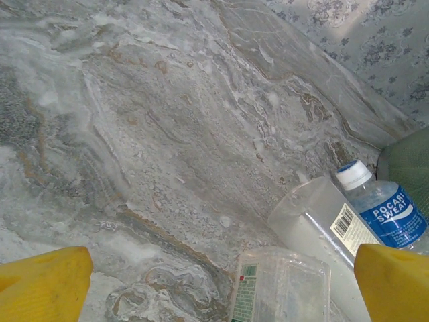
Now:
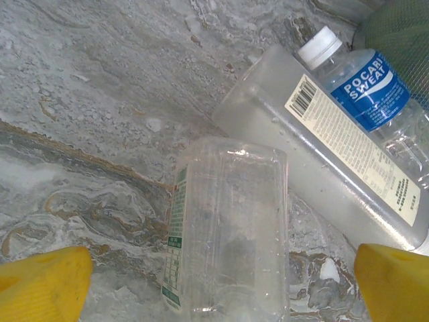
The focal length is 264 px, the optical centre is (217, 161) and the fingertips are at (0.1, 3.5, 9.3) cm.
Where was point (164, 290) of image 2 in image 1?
out of view
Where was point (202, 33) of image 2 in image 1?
[264, 151]
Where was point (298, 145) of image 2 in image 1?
[338, 258]
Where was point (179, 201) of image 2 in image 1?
[247, 292]
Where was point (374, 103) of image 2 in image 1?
[398, 228]
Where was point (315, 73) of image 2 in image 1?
[349, 193]
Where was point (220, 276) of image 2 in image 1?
out of view
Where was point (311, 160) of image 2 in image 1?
[347, 272]
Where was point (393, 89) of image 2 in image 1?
[413, 219]
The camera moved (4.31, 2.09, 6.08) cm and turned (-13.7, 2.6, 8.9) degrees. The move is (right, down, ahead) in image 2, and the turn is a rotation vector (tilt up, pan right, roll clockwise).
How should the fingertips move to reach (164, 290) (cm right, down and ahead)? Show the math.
Match in image 1: out of view, so can't triangulate
Depth ≈ 14.2 cm
Right of the camera = (x − centre x) × depth ÷ focal length = (164 − 217) × 14.2 ÷ 264 = -2.9 cm
Down from the camera = (y − centre y) × depth ÷ focal length = (290 − 161) × 14.2 ÷ 264 = 6.9 cm
From the fingertips = (right, down, depth) − fingertips = (-2.9, 6.9, 14.2) − (0.1, 3.5, 9.3) = (-3.0, 3.4, 4.9) cm
Between the fingers? no
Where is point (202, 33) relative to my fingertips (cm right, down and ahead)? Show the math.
Match in image 1: (264, 151)
Lens distortion: small
Corrected for the turn = (264, 151) rotated by (13.7, -2.6, -8.9) degrees = (246, 80)
Parallax in y = 80 − 33 = 47 px
Pixels from centre = 80 − 161 = -81 px
Depth = (focal length × move down − pixels from centre × move ahead) ÷ parallax = (264 × 2.09 − (-81) × 6.08) ÷ 47 = (551.76 − (-492.48)) ÷ 47 = 1044.24 ÷ 47 = 22.2 cm
Right of the camera = (x − centre x) × depth ÷ focal length = (202 − 217) × 22.2 ÷ 264 = -1.3 cm
Down from the camera = (y − centre y) × depth ÷ focal length = (33 − 161) × 22.2 ÷ 264 = -10.8 cm
From the fingertips = (right, down, depth) − fingertips = (-1.3, -10.8, 22.2) − (0.1, 3.5, 9.3) = (-1.4, -14.3, 12.9) cm
Between the fingers? no
